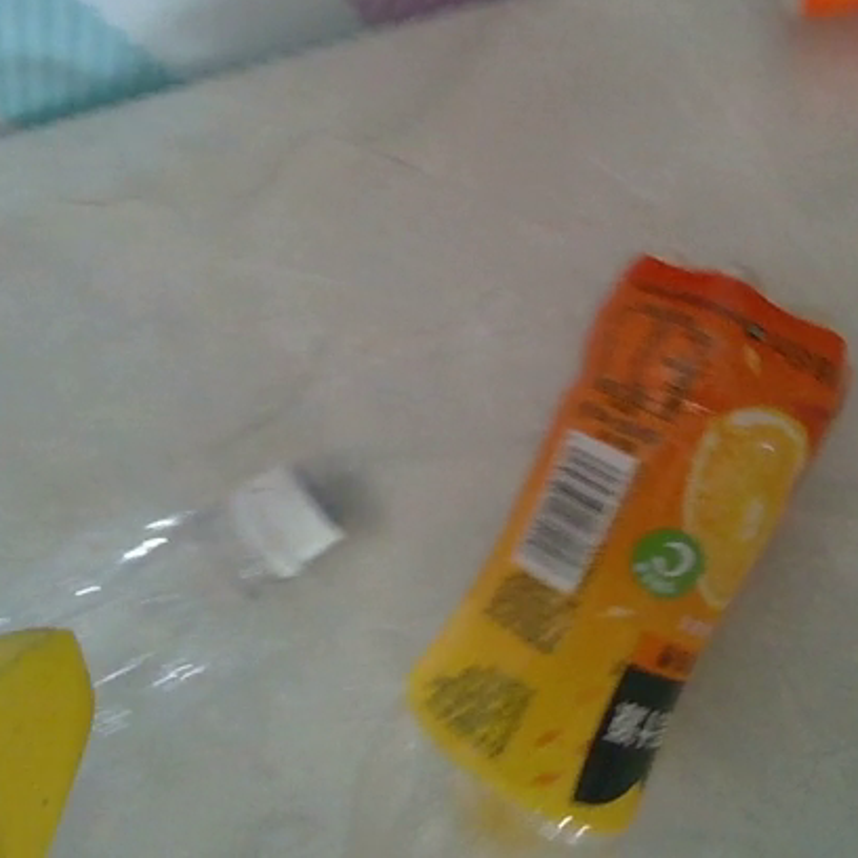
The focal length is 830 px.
lateral offset of the orange juice bottle near <692, 421> from the gripper fingers, in centimeters? -> Right: 4.3 cm
Work out how far the orange juice bottle near <692, 421> is from the camera's viewpoint. In centimeters, please. -> 17.8 cm
